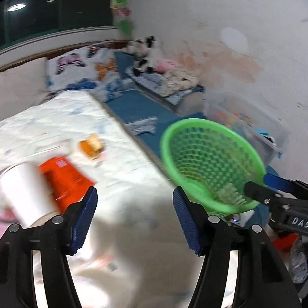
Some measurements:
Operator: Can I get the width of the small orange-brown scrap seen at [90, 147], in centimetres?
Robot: about 4.4 cm
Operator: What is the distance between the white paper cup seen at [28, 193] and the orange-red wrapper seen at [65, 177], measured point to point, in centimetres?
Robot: about 7.9 cm
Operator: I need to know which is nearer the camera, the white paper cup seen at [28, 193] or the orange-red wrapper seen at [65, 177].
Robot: the white paper cup
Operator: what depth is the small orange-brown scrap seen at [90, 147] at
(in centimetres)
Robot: about 28.6 cm
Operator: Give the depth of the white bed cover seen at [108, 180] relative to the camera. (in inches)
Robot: about 10.1 in
